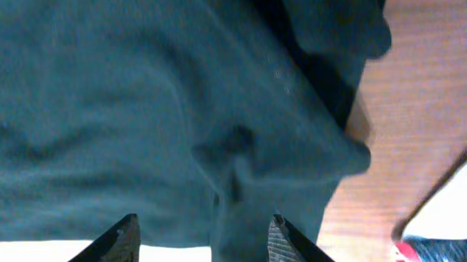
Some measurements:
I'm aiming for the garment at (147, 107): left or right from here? Left, that's it.
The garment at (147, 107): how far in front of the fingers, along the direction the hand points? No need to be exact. 7 cm in the pointing direction.
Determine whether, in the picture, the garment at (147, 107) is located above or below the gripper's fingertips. The garment at (147, 107) appears above the gripper's fingertips in the picture.
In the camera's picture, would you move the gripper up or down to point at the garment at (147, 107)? Up, in its own frame.
